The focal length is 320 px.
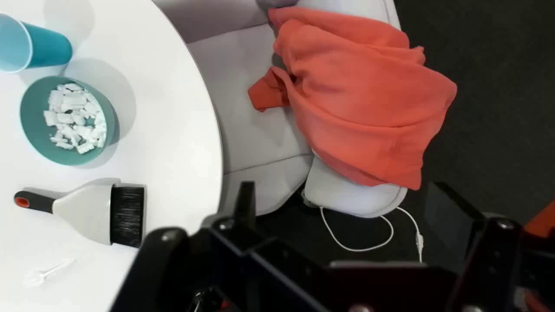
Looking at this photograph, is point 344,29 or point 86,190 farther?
point 86,190

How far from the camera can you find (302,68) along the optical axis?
58.9cm

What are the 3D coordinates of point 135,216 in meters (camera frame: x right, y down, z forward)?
(-0.324, 0.132, 0.717)

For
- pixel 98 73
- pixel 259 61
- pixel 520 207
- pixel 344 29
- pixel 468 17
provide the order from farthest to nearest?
1. pixel 520 207
2. pixel 468 17
3. pixel 259 61
4. pixel 98 73
5. pixel 344 29

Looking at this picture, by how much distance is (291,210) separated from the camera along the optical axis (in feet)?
5.365

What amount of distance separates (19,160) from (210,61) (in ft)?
1.701

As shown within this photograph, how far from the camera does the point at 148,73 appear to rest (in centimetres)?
64.8

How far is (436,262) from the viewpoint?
1.623 metres

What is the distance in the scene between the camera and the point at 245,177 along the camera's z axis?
0.952 m

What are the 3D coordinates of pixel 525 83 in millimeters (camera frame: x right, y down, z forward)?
(1086, -325, 1404)

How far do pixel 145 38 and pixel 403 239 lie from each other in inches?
58.41

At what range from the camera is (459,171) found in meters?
1.507

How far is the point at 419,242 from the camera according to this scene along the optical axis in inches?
62.52

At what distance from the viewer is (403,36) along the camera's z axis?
1.608ft

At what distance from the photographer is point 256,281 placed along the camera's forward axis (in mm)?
96

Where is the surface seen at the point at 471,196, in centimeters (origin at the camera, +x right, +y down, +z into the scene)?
(92.2, 18.6, 152.8)

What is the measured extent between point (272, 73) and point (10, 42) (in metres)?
0.550

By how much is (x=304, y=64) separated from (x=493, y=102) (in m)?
1.249

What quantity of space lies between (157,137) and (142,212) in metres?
0.182

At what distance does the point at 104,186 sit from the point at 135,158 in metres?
0.093

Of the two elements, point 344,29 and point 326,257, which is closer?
point 344,29

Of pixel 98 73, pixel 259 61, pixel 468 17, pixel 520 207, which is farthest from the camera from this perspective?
pixel 520 207

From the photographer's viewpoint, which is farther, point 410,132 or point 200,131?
point 200,131
